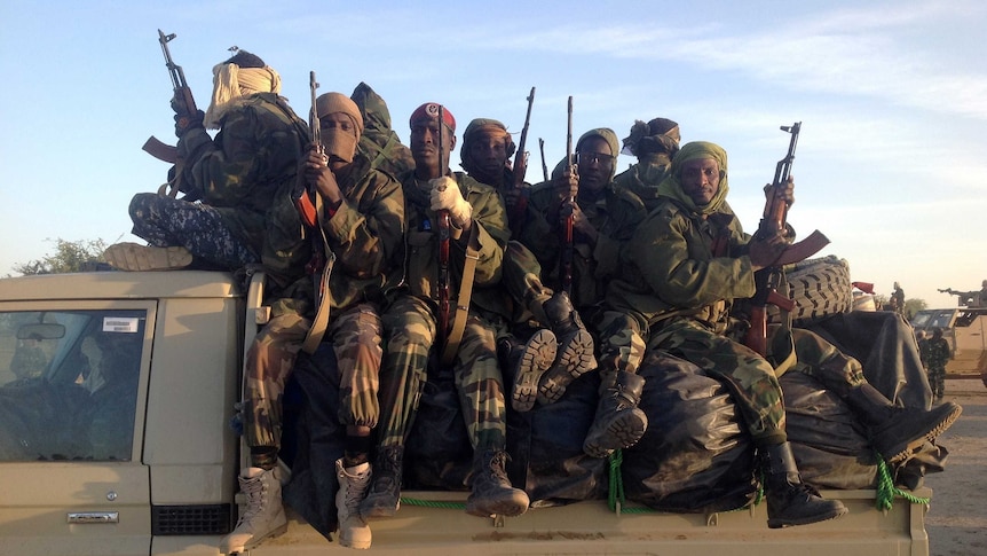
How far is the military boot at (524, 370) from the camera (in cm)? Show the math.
Edge pixels: (527, 338), (527, 412)
Real span ≈ 29.7 cm
Apparent span = 412 - 338 = 74 px
Focal length ≈ 820 px
Depth = focal length · real span / apparent span = 820 · 29.7 / 74 = 329.1 cm
